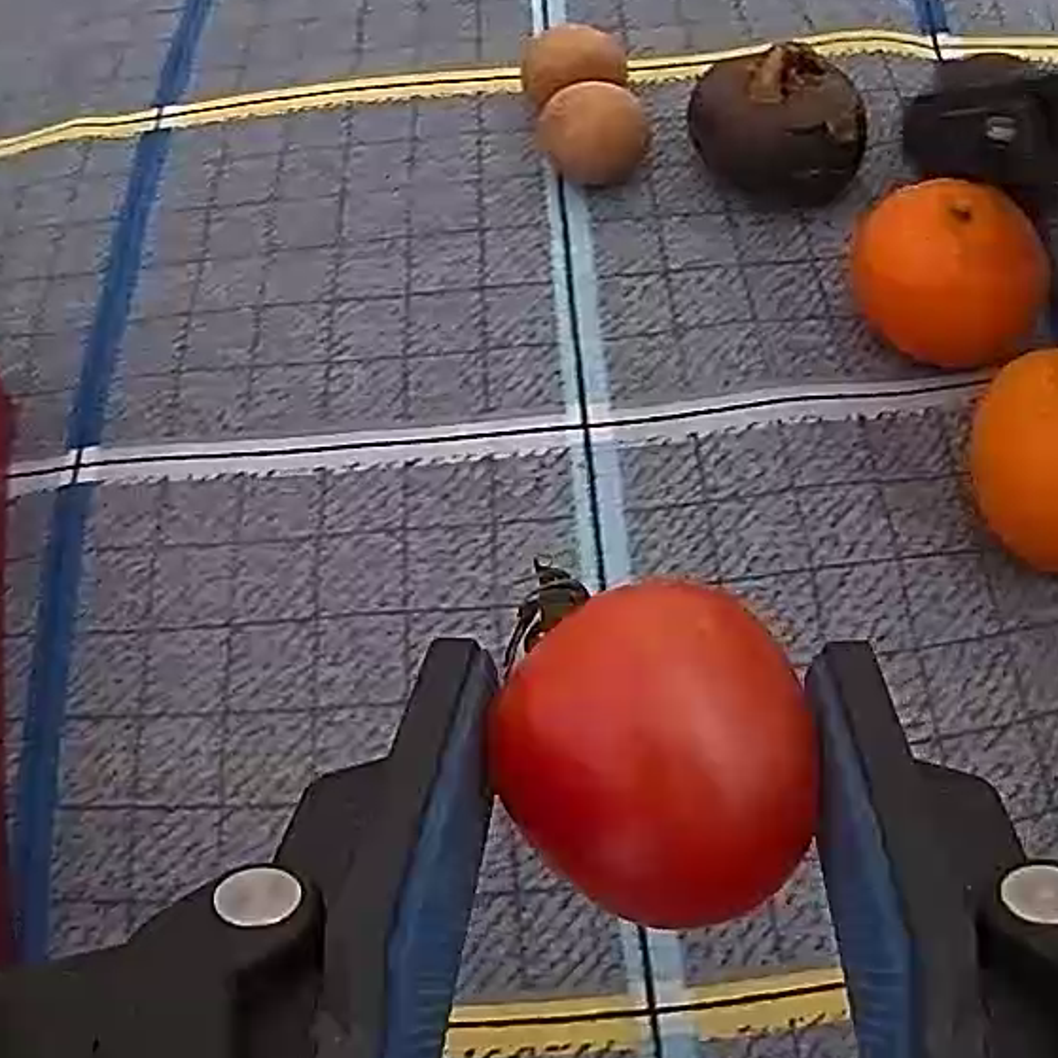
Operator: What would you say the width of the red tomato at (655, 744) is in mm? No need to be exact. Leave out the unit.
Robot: 28
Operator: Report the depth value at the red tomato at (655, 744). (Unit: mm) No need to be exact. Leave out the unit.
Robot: 94
